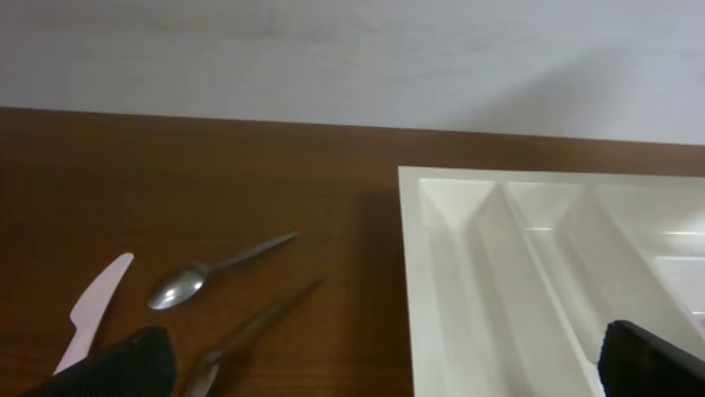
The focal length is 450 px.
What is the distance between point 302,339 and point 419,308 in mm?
91

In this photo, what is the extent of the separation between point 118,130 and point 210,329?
380 millimetres

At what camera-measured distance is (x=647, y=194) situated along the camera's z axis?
0.39 metres

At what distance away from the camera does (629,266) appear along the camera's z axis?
12.60 inches

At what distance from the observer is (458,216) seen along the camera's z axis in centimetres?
41.5

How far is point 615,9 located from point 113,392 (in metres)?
0.62

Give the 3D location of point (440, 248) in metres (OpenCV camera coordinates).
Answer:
(0.079, 0.045, 0.403)

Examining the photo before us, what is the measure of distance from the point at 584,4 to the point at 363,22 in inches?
10.50

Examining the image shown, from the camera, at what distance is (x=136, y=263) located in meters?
0.38

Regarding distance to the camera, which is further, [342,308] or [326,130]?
[326,130]

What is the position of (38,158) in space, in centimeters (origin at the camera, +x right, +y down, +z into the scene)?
(-34.8, -4.5, 52.9)

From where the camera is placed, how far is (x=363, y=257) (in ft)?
1.27

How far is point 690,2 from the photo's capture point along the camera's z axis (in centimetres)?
49.7

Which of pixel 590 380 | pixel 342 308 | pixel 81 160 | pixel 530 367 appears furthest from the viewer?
pixel 81 160

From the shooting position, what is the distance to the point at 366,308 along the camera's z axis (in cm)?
33.7

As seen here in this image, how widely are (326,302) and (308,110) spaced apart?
33.5 cm

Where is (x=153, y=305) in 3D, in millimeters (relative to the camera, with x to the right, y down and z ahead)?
(-140, 76, 335)

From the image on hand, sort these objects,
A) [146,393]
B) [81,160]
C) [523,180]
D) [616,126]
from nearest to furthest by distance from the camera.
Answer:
[146,393] → [523,180] → [81,160] → [616,126]

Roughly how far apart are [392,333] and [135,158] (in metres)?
0.38

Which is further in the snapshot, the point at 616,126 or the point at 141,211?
the point at 616,126

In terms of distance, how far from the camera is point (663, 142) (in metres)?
0.59

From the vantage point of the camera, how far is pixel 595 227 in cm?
37.0

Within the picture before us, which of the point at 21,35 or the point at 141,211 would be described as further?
the point at 21,35
